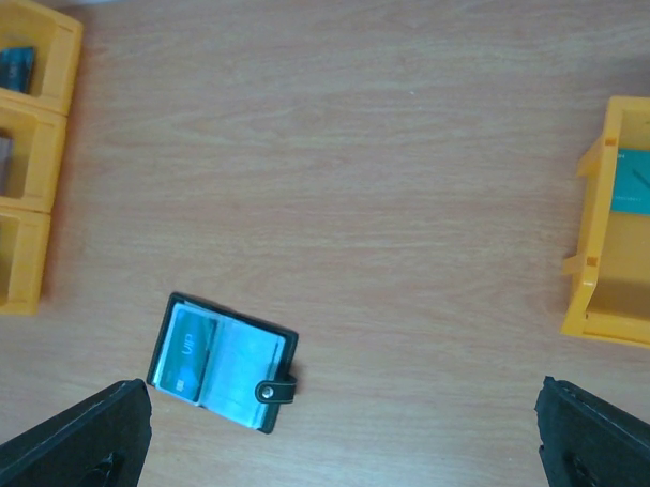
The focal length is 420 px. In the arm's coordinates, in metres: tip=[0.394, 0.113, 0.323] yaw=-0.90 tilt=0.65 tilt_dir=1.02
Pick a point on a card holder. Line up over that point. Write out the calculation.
Card holder: at (222, 361)
Going straight down, the gripper lands at: (428, 338)
Offset right in the image ≈ -0.208 m
Offset up in the image ≈ -0.025 m
Image right, in the arm's axes = (cos(yaw), sin(yaw)) = (cos(-0.90), sin(-0.90)) = (0.622, -0.783)
Image up, in the arm's axes = (-sin(yaw), cos(yaw)) = (0.783, 0.622)
Move = offset right × image right + offset up × image up = -0.208 × (0.622, -0.783) + (-0.025) × (0.783, 0.622) = (-0.149, 0.147) m
Goal = tip + move = (0.394, 0.113) + (-0.149, 0.147) = (0.245, 0.260) m
Length of the move = √((-0.149)² + 0.147²) = 0.209 m
Already lined up (within 0.02 m)? 0.209 ≥ 0.02, so no
